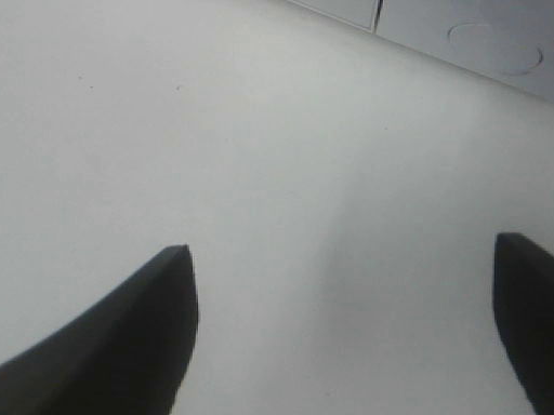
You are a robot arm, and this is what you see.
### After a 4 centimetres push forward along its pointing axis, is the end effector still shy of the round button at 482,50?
Yes

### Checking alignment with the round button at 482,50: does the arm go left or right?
Horizontally, the round button at 482,50 is offset from the gripper to the right.

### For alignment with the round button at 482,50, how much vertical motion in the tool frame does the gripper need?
The TCP, moving up or down in the tool frame to center on the round button at 482,50, needs to go 2.9 centimetres up.

